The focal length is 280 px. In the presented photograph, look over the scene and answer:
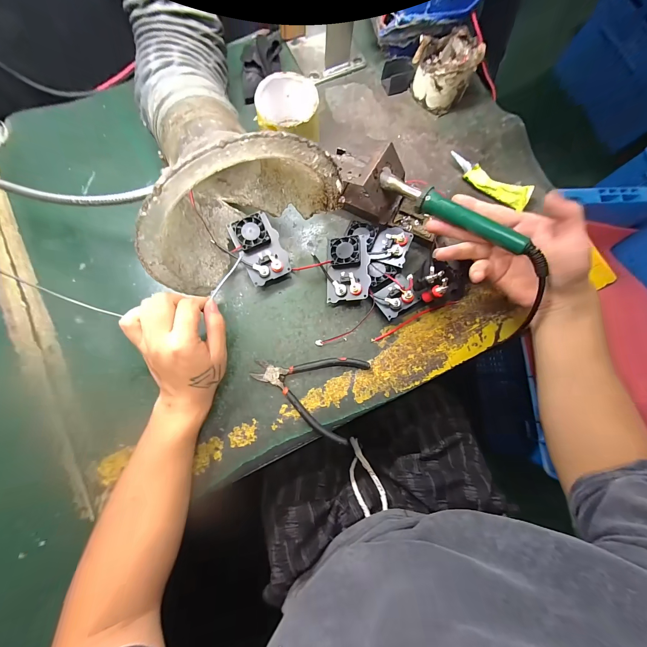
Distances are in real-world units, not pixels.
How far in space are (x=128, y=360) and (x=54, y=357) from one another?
103mm

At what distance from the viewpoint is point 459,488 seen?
0.415 meters

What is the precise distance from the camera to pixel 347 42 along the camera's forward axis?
42.1 centimetres

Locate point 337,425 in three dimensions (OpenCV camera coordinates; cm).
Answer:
(1.8, 13.0, 35.9)

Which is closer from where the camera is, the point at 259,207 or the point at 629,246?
the point at 259,207

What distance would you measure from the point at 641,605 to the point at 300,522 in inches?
13.54

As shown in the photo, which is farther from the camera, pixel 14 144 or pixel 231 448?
pixel 14 144

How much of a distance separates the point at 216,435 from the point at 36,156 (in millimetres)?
481

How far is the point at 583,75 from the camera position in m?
1.319

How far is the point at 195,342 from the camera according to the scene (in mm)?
288

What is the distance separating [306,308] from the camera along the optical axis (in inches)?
15.24

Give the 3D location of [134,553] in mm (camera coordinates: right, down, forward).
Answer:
(-186, 225, 276)

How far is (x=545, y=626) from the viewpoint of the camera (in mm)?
214

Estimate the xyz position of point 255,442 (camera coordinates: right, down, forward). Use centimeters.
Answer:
(-8.5, 14.9, 35.3)

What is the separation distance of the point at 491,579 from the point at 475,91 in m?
0.655

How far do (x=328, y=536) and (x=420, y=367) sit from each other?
278 millimetres

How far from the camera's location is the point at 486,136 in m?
0.430

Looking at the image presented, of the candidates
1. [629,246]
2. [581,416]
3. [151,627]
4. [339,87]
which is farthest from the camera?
[629,246]

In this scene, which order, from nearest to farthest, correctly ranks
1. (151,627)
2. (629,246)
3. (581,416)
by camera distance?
1. (151,627)
2. (581,416)
3. (629,246)

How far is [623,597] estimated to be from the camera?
7.87 inches

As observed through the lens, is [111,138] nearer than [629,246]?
Yes

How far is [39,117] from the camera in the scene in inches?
16.31

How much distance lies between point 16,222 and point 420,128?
23.87 inches
